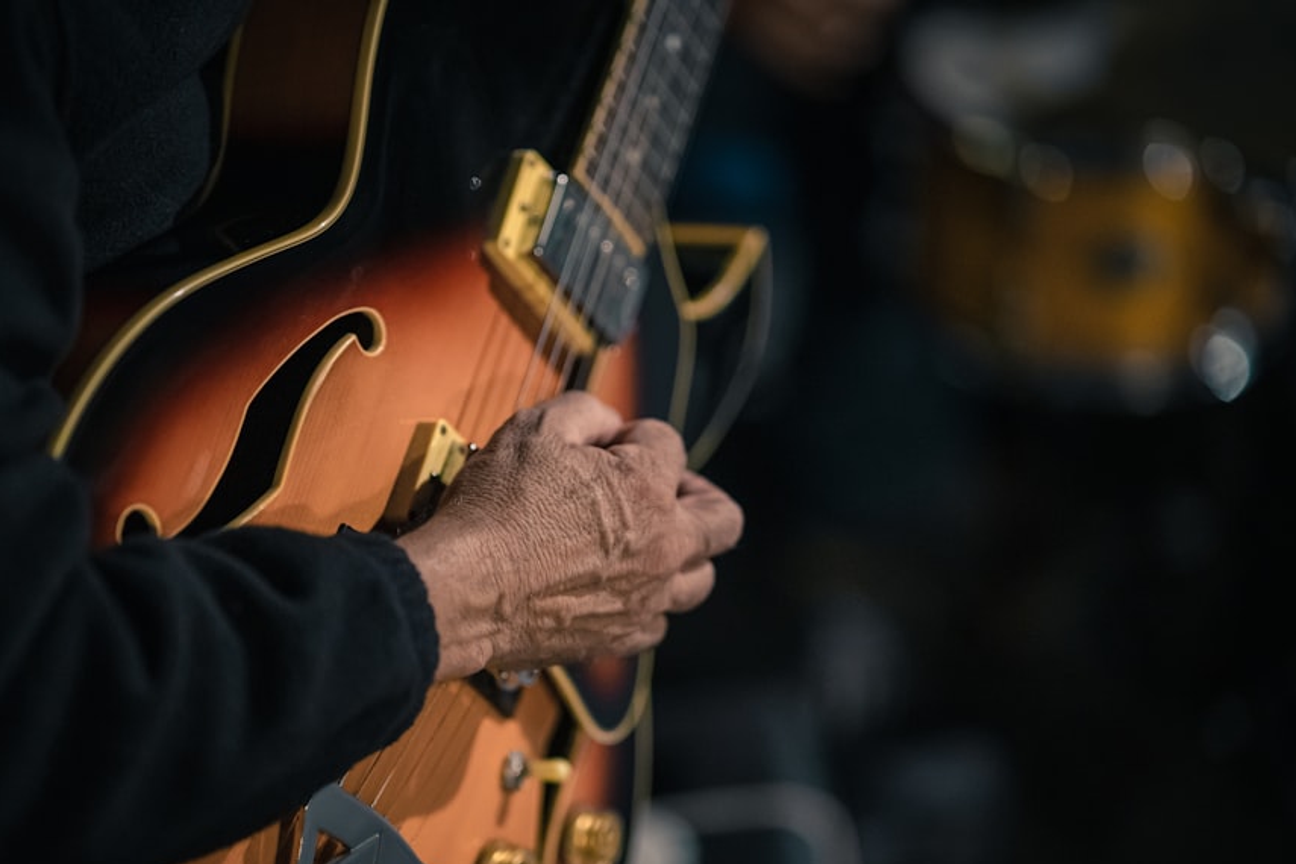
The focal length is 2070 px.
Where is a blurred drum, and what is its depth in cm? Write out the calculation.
Pixel: (1101, 269)
Opposite edges: (922, 229), (1289, 308)
Apparent size = √((1289 - 922)² + (308 - 229)²) = 375 px
Physical size ≈ 35.0 cm
Depth = focal length × physical size / apparent size = 2070 × 35.0 / 375 = 193.2 cm
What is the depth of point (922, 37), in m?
2.13
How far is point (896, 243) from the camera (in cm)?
202.5
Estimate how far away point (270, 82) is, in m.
0.84
